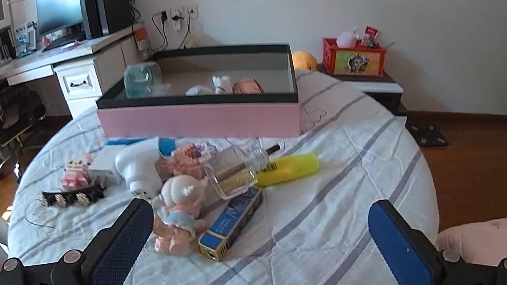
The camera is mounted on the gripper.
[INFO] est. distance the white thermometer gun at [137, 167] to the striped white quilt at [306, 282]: 7 in
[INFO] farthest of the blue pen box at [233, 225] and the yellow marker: the yellow marker
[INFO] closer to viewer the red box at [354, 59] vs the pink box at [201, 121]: the pink box
